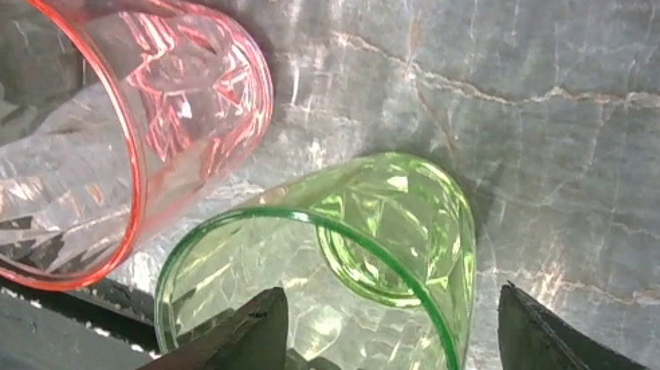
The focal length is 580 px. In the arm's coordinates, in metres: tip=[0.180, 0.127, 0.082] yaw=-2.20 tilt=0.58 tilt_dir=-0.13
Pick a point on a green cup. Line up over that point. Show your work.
Green cup: at (354, 237)
Spot straight below the gripper: (452, 206)
Offset right in the picture: about -0.004 m
Offset up in the picture: about 0.022 m (as if seen from straight overhead; perspective puts the point's pixel below the landing spot)
Picture right, in the arm's axes = (cos(yaw), sin(yaw)) = (cos(-2.20), sin(-2.20)) = (-0.589, -0.808)
Picture up, in the arm's axes = (-sin(yaw), cos(yaw)) = (0.808, -0.589)
Move = offset right * picture right + offset up * picture up = -0.004 * (-0.589, -0.808) + 0.022 * (0.808, -0.589) = (0.020, -0.010) m
Target = tip + move = (0.180, 0.127) + (0.020, -0.010) = (0.200, 0.117) m
Distance to move = sqrt(0.020^2 + (-0.010)^2) = 0.022 m
Lined up before the move (within 0.02 m)? 0.022 >= 0.02, so no
